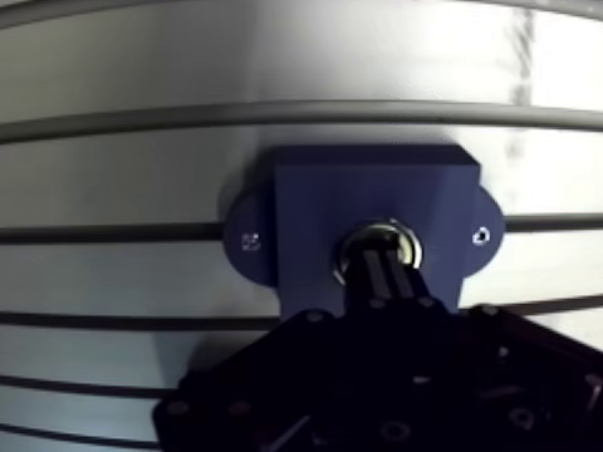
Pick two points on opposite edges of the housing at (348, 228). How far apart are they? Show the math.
True span: about 11.8 cm
Edges: (222, 237), (503, 218)
Span in pixels = sqrt((503 - 222)^2 + (237 - 218)^2) = 282 px
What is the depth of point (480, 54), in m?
0.168
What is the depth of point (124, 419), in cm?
25.8
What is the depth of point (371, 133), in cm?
18.4
